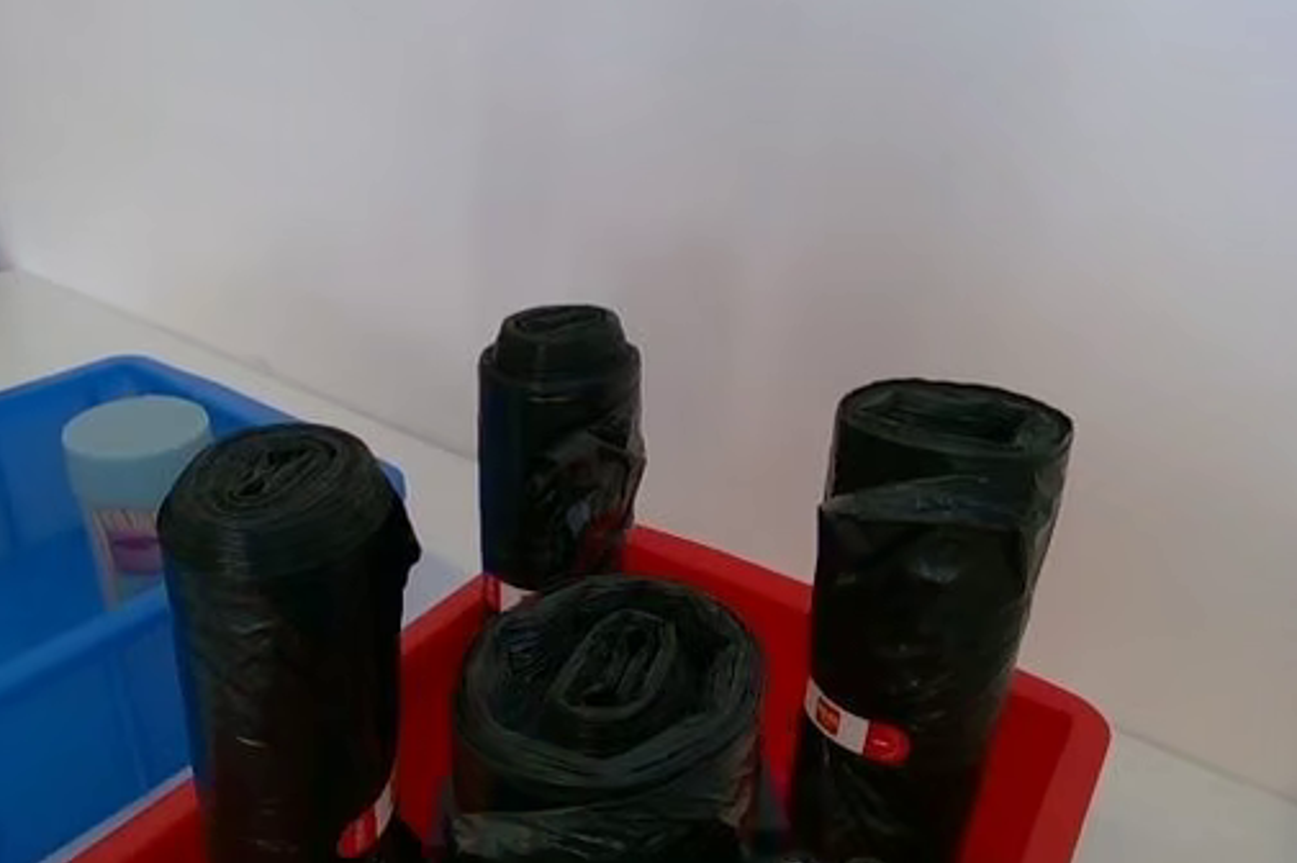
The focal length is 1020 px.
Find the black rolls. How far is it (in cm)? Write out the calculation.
Location: (933, 568)
Endpoints: (810, 652), (1007, 687)
Size in the image = √((1007 - 810)² + (687 - 652)²) = 200 px
True size ≈ 4.2 cm
Depth = focal length × true size / size in the image = 1020 × 4.2 / 200 = 21.4 cm
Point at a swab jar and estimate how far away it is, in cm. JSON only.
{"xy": [129, 491], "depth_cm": 34.8}
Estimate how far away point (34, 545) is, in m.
0.42
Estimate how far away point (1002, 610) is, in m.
0.20
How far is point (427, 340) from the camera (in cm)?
51.4
